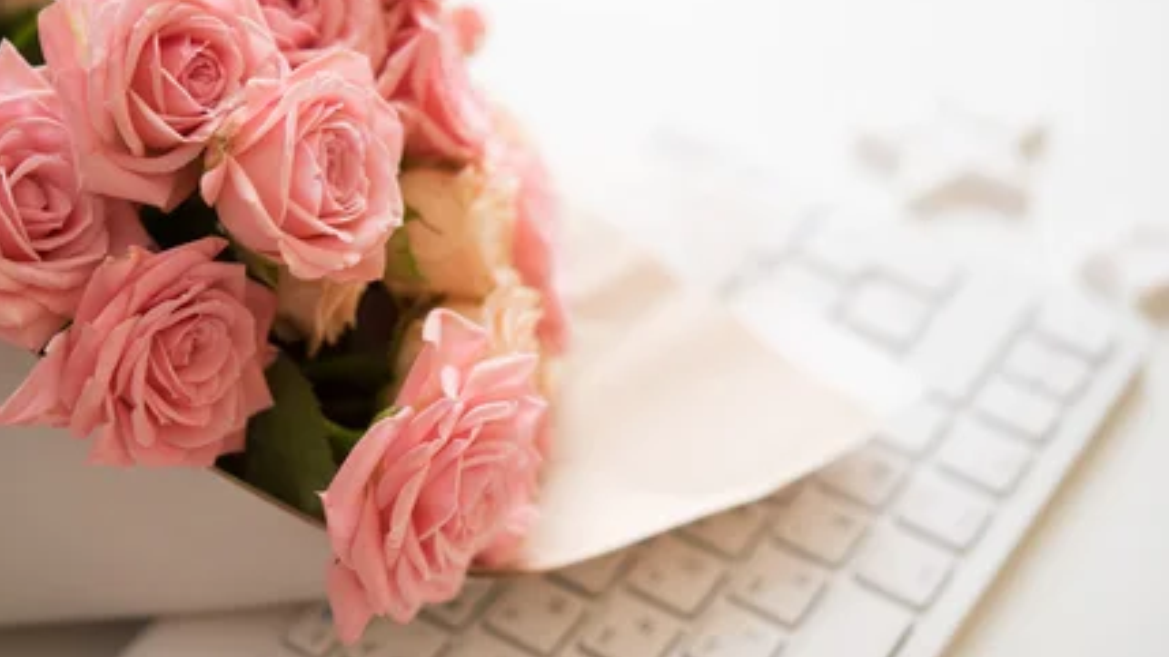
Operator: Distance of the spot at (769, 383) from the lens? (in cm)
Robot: 46.9cm
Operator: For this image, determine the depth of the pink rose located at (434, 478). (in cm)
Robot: 38.8cm
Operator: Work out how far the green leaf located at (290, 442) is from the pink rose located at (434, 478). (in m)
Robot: 0.030m
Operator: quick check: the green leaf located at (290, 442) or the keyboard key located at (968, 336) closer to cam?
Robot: the green leaf
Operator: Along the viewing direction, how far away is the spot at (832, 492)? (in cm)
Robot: 46.4cm
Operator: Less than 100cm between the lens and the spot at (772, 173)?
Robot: yes
